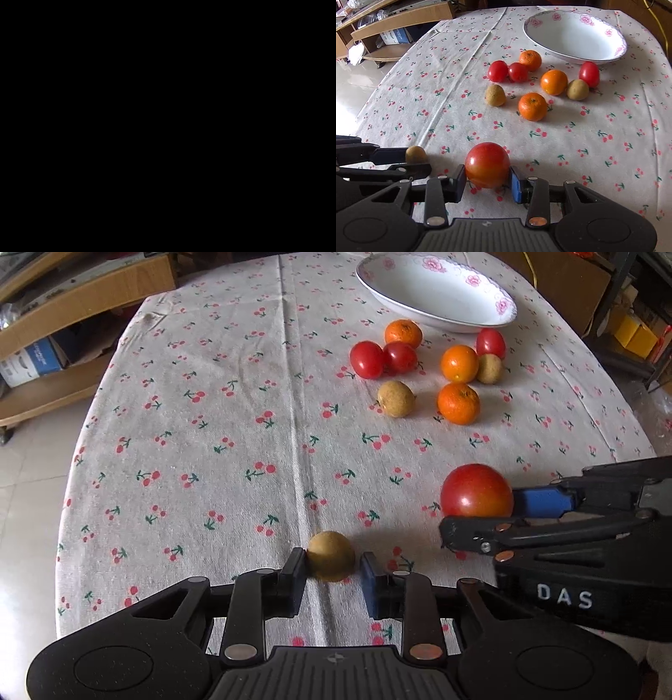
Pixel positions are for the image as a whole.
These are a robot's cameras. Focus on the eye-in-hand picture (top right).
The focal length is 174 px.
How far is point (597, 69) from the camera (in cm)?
18.3
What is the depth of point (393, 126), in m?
0.24
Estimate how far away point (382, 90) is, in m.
0.29
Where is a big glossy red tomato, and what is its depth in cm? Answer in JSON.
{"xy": [487, 164], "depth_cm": 12.7}
